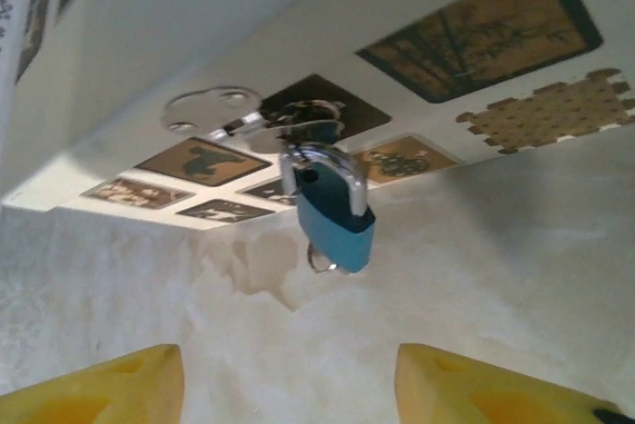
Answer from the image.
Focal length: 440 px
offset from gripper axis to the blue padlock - right by 1 cm and up by 2 cm
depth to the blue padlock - 11 cm
